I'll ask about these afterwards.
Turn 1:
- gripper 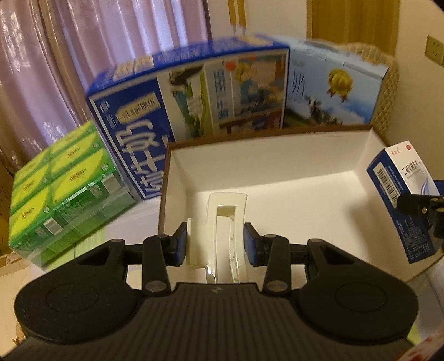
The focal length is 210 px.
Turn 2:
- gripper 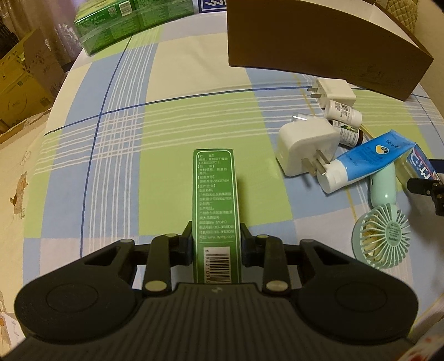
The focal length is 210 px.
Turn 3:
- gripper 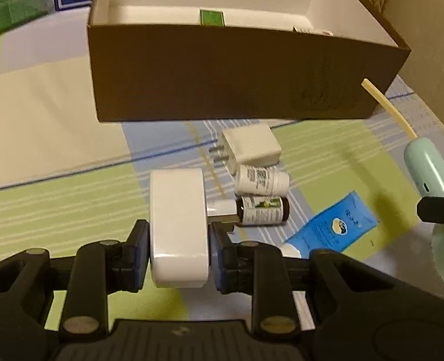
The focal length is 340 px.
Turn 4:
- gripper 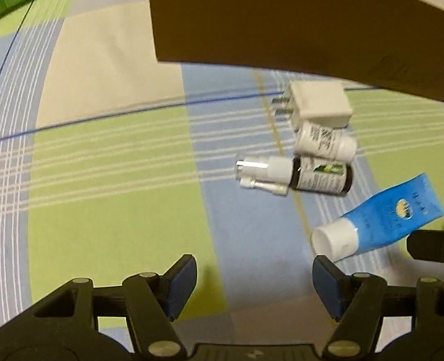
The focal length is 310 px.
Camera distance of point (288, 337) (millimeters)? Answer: 188 millimetres
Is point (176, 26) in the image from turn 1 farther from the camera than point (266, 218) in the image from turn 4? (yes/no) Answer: yes
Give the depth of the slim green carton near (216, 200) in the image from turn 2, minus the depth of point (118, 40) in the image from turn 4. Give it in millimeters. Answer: -163 millimetres
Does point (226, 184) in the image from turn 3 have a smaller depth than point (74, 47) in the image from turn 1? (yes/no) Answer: yes
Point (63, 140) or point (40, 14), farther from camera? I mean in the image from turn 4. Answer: point (40, 14)
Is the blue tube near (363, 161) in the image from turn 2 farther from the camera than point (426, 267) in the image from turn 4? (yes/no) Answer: no
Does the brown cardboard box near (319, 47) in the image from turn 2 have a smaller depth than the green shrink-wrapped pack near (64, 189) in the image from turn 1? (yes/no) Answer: yes
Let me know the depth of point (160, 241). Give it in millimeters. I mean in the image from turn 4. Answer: 214 millimetres
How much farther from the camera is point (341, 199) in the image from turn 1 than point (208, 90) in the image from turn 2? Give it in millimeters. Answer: 60 millimetres
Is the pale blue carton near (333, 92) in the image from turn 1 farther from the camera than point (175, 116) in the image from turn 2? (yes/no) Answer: yes
